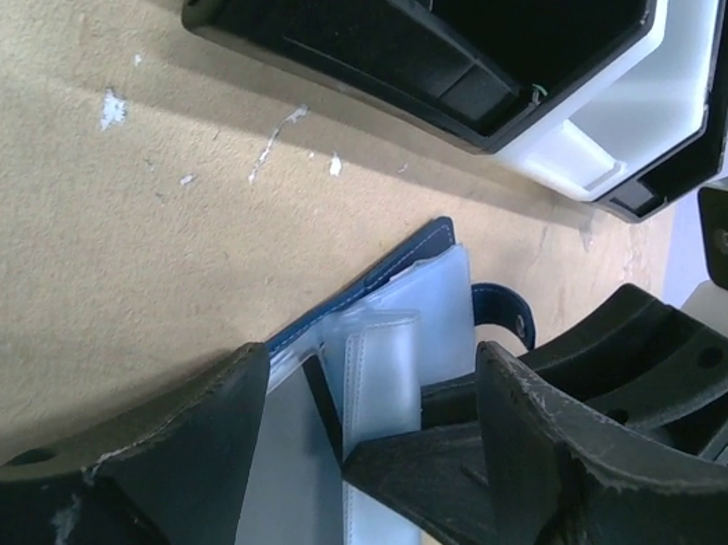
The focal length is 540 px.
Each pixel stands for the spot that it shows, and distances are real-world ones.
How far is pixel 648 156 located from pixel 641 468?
24.0 cm

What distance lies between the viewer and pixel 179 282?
5.39 inches

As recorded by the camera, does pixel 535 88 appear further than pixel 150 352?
Yes

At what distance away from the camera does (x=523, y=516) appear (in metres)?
0.092

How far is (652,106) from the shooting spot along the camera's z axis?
0.831ft

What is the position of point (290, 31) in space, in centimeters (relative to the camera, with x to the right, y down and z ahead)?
(-1.5, -4.9, 10.8)

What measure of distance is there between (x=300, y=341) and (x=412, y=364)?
0.118 feet

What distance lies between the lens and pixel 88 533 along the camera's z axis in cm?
6.2

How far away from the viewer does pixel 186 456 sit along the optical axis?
90mm

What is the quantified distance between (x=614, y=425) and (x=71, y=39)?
12.5 cm

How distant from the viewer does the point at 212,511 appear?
0.338 ft

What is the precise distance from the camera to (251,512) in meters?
0.167

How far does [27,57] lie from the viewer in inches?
4.11

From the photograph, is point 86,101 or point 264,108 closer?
point 86,101

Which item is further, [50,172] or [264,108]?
[264,108]

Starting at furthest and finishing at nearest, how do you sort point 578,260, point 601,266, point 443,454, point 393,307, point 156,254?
point 601,266 > point 578,260 > point 393,307 > point 443,454 > point 156,254

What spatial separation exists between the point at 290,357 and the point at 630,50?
143mm

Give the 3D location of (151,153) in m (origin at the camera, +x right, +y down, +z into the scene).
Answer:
(-0.048, -0.027, 0.126)

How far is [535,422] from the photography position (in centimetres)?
8.7

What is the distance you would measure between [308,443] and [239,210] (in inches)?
3.28

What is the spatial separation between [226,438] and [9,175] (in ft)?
0.215

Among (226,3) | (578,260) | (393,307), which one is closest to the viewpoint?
(226,3)

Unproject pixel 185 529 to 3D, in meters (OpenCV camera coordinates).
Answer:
(-0.029, 0.042, 0.090)
